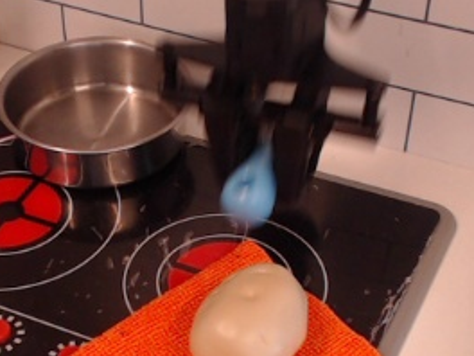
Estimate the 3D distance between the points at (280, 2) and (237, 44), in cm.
2.9
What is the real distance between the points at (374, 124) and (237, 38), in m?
0.067
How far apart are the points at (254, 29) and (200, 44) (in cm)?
4.0
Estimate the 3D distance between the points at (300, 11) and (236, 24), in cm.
2.6
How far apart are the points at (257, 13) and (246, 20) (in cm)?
0.6
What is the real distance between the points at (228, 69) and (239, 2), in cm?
3.3
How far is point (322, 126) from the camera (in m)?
0.467
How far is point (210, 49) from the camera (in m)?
0.469
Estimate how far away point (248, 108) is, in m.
0.476
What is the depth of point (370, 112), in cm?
45.4
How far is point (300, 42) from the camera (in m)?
0.449
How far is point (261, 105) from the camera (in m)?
0.472
